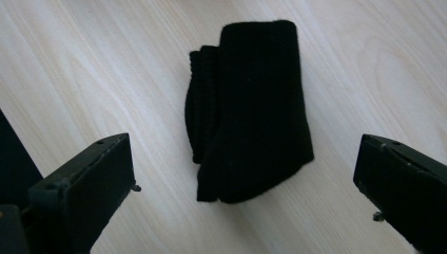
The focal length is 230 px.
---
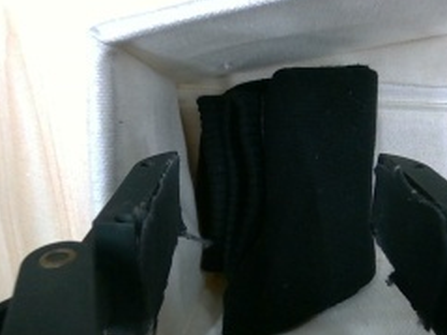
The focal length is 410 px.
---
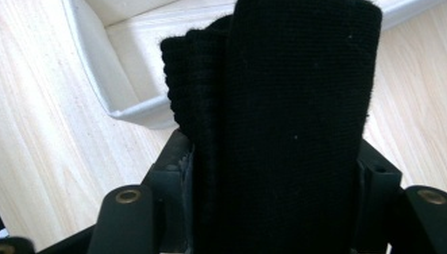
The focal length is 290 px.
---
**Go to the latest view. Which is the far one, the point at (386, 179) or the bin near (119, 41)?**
the bin near (119, 41)

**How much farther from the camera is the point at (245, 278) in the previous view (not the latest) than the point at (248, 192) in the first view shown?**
5.1 cm

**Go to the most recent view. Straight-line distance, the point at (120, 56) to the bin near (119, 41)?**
1.4 cm

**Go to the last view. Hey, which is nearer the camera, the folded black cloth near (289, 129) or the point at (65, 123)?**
the folded black cloth near (289, 129)

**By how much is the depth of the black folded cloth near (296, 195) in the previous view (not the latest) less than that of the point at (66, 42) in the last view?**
10.4 cm

